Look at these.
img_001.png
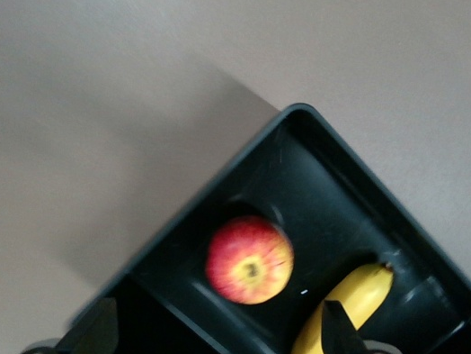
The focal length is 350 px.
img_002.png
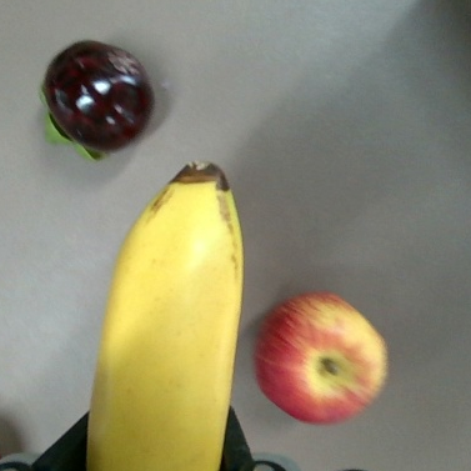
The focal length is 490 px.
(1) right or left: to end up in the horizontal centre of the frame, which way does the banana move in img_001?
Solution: Left
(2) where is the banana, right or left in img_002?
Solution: Left
